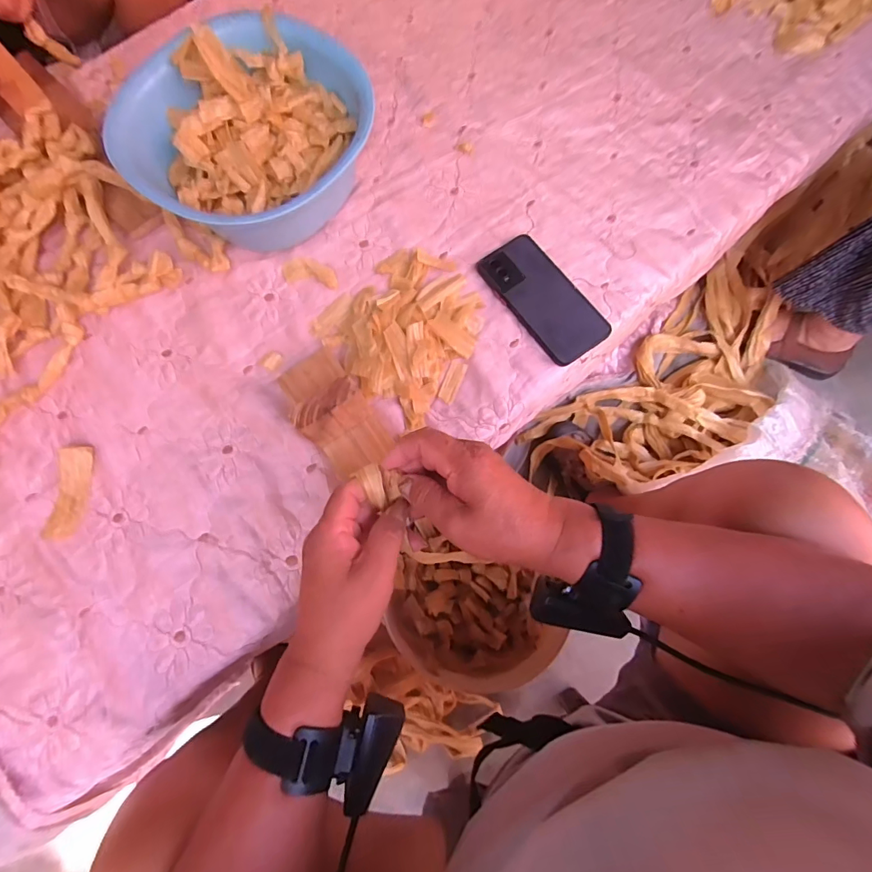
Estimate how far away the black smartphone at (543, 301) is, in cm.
52.7
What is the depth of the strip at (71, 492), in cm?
47.8
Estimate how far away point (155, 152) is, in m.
0.472
